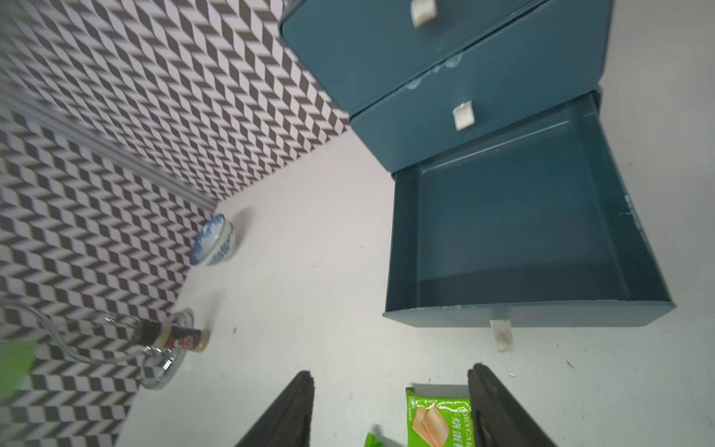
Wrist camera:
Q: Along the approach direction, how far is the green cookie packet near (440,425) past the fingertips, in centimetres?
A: That'd be 6 cm.
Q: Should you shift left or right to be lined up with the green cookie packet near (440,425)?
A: Right, judging by the image.
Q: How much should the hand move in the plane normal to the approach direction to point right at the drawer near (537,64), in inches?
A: You'd move 4 in to the right and 4 in up.
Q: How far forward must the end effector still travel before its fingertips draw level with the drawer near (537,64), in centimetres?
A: 15 cm from the fingertips.
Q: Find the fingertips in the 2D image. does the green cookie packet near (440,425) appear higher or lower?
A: In the 2D image, the green cookie packet near (440,425) appears lower than the fingertips.
